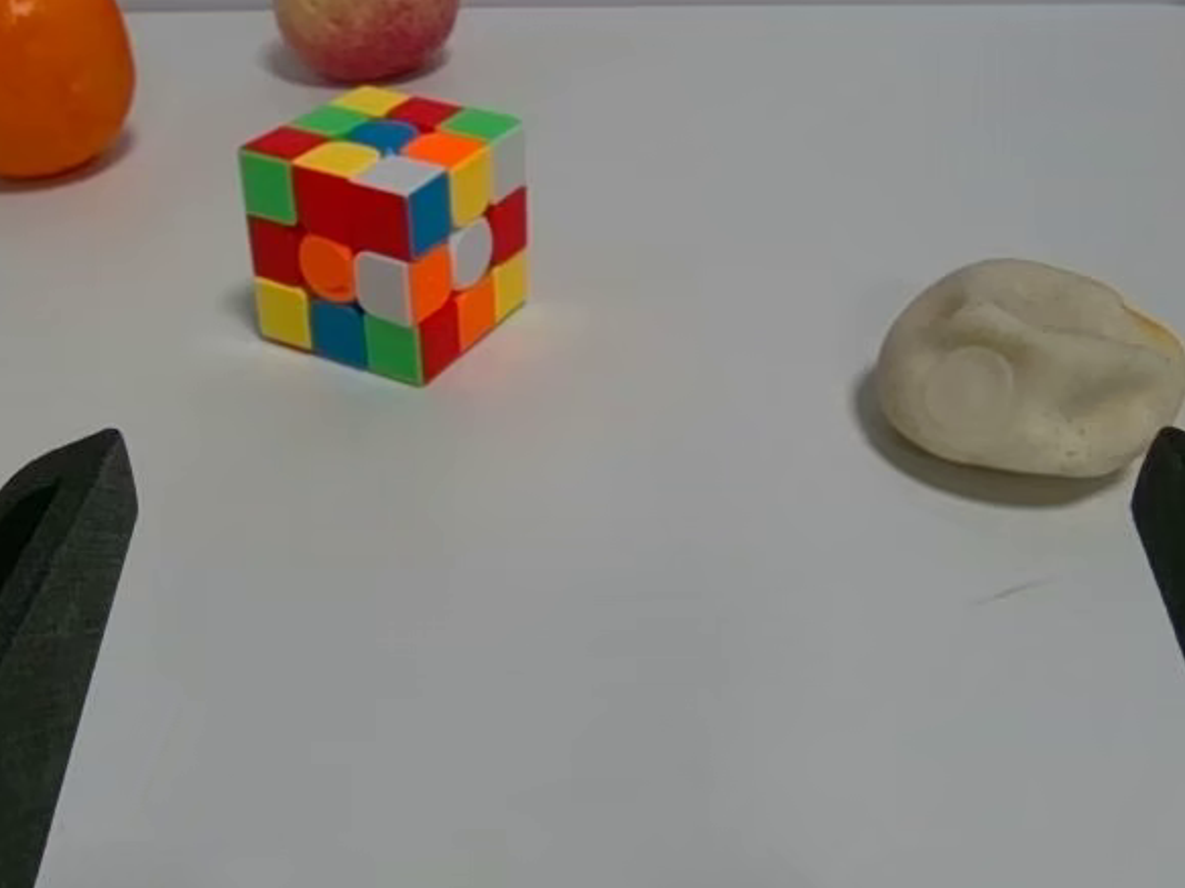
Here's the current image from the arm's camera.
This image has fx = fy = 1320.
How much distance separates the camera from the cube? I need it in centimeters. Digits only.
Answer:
33.0
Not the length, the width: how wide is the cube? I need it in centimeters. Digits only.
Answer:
7.5
